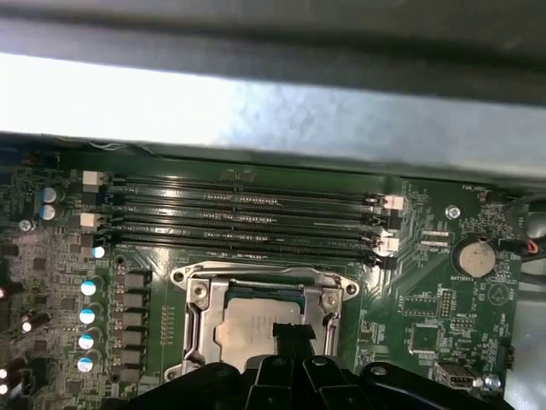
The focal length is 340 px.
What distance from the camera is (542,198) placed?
0.199 m

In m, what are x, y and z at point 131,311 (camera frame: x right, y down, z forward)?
(-0.076, 0.055, 0.181)

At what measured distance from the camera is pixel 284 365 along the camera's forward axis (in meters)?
0.112

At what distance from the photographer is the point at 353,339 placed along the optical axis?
19.0 centimetres

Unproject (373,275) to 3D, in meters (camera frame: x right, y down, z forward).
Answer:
(0.056, 0.037, 0.188)

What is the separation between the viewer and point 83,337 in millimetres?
176

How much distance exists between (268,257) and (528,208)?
0.162 m

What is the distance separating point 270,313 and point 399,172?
0.102 meters

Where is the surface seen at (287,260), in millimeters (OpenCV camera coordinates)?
(8, 28, 184)

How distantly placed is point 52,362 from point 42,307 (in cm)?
3.1

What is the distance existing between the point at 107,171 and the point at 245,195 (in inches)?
2.94

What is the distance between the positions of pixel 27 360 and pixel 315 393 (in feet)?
0.569

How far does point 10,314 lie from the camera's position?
0.599 feet

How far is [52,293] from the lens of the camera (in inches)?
7.21

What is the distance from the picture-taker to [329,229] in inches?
7.20

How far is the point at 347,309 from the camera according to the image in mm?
189

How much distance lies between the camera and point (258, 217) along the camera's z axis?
18.2 centimetres

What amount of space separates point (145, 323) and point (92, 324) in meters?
0.029
